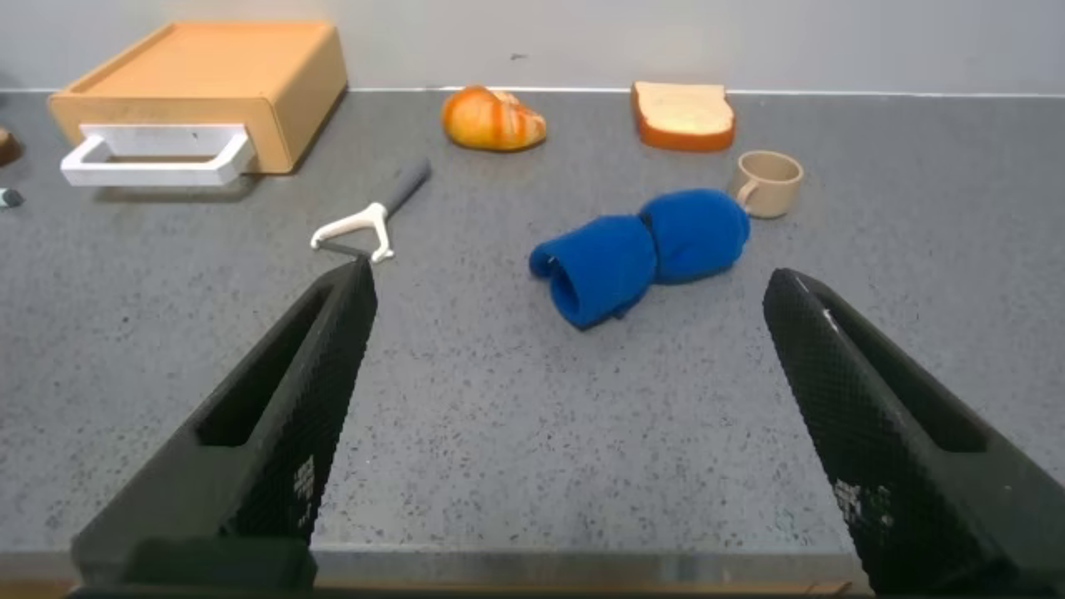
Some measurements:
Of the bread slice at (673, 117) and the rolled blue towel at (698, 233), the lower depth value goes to the rolled blue towel.
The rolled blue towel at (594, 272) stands 5.1 cm high.
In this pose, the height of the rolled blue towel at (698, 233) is 5.2 cm.
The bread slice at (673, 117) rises 1.7 cm from the work surface.
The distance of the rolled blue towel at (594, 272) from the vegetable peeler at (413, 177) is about 22.6 cm.
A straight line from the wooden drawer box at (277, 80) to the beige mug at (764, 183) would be 44.4 cm long.
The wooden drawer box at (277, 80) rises 7.9 cm from the work surface.
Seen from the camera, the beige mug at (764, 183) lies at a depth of 44.4 cm.
